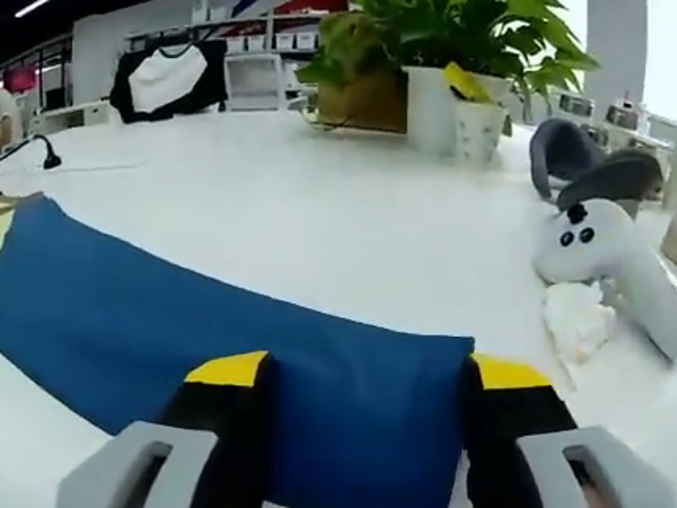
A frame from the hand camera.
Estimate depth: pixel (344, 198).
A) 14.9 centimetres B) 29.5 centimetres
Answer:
B
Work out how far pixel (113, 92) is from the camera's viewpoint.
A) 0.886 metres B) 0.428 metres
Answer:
A
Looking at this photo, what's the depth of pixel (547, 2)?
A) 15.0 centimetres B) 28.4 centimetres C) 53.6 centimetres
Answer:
B
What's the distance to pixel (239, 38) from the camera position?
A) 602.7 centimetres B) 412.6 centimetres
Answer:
B
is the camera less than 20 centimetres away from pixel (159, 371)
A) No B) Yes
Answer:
B
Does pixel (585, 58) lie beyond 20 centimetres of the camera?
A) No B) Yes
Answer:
B
